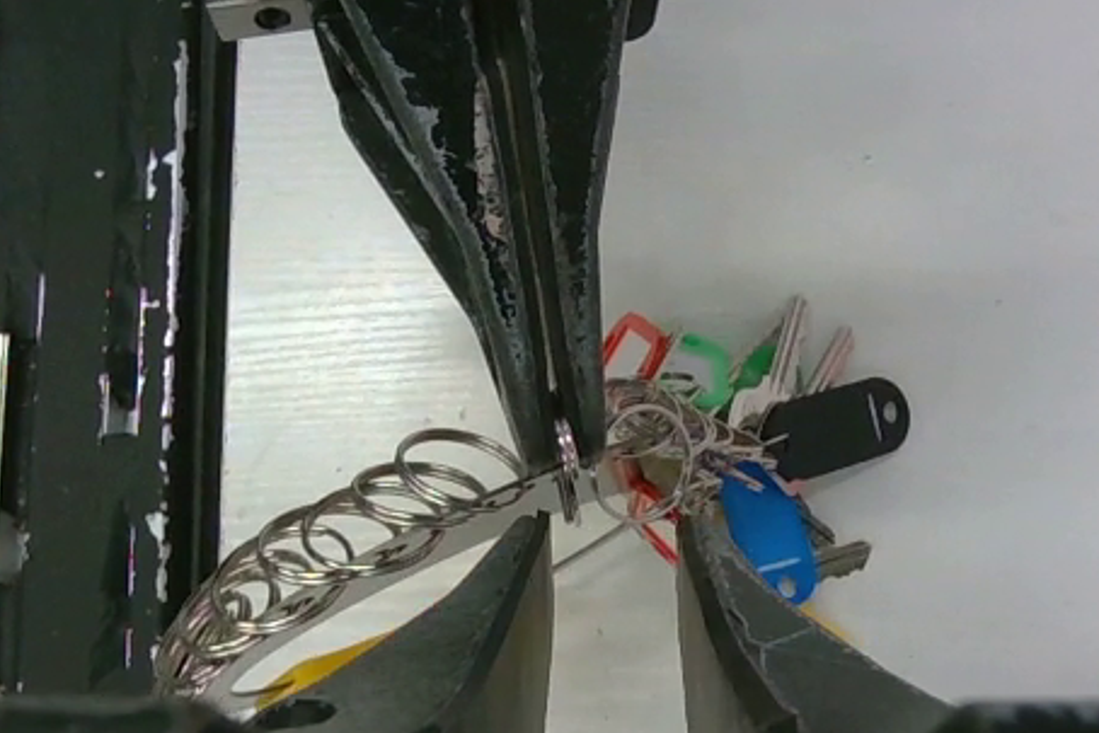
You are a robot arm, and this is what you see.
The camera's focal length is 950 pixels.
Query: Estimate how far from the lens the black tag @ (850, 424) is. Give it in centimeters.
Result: about 25.6 centimeters
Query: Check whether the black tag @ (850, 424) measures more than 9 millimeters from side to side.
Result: yes
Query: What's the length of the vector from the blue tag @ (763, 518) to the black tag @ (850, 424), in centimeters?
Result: about 3.7 centimeters
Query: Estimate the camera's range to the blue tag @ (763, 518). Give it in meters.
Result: about 0.244 meters
